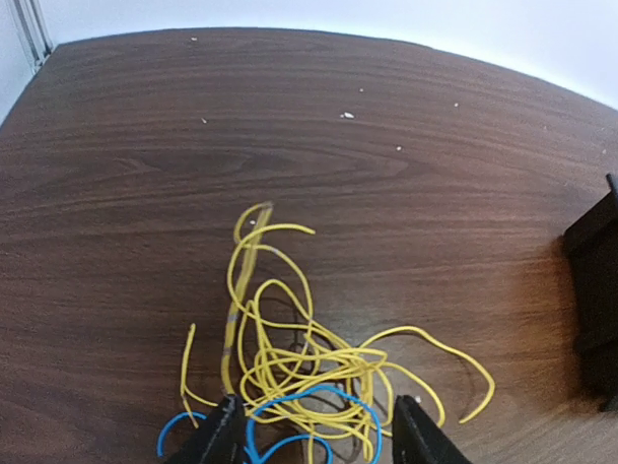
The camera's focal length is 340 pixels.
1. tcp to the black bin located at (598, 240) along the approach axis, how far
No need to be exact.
Approximately 135 mm.
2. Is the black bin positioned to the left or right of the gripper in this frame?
Right.
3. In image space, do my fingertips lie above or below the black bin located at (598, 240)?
Below.
